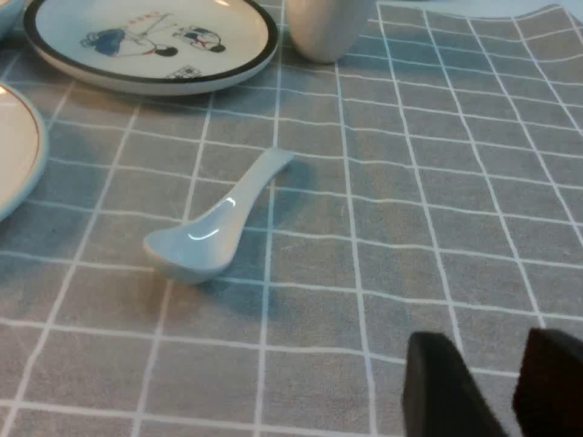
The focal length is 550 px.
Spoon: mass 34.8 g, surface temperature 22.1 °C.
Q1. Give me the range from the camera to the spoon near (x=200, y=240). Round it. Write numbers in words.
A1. twenty-eight centimetres

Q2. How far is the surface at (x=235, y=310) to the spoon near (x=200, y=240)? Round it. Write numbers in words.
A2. four centimetres

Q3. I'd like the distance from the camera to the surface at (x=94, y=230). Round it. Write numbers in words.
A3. twenty-nine centimetres

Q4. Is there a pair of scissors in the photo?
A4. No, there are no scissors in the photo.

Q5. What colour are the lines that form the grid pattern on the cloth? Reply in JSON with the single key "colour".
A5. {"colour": "white"}

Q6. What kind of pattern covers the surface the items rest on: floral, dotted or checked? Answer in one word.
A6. Checked

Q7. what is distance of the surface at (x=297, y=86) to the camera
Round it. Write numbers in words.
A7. forty-three centimetres

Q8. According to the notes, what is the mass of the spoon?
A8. The spoon has a mass of 34.8 g.

